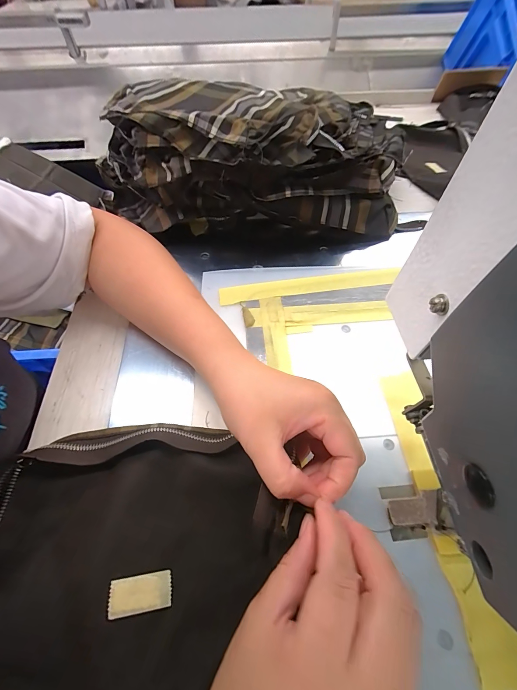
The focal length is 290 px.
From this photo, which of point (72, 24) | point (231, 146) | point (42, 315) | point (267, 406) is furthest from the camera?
point (72, 24)

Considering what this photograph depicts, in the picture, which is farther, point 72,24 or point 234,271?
point 72,24

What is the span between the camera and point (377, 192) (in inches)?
14.00

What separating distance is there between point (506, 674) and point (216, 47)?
125.5 centimetres

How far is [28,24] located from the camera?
76.9 cm

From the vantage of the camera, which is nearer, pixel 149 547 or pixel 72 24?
pixel 149 547

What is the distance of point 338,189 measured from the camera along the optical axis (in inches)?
13.48

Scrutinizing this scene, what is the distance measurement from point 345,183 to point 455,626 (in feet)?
1.288

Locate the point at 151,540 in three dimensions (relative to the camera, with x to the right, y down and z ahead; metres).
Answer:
(-0.072, 0.132, 0.197)

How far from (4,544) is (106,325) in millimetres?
198

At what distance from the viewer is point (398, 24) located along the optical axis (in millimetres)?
807

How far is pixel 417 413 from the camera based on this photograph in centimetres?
17.7

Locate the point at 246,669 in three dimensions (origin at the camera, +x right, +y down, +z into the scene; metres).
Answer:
(-0.005, 0.140, 0.125)

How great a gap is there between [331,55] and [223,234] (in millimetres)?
870

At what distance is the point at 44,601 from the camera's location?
0.609ft

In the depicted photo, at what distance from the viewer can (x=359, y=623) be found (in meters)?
0.120

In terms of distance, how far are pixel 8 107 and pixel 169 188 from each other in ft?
2.799

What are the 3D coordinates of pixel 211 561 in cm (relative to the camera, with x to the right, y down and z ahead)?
(-3.1, 14.5, 19.5)

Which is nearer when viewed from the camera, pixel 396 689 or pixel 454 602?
pixel 396 689

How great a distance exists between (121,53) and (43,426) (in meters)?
1.058

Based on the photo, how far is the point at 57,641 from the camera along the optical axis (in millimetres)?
171

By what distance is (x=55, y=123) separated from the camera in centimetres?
79.7

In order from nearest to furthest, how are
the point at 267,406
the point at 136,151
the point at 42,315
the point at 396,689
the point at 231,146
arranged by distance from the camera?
the point at 396,689, the point at 267,406, the point at 231,146, the point at 136,151, the point at 42,315
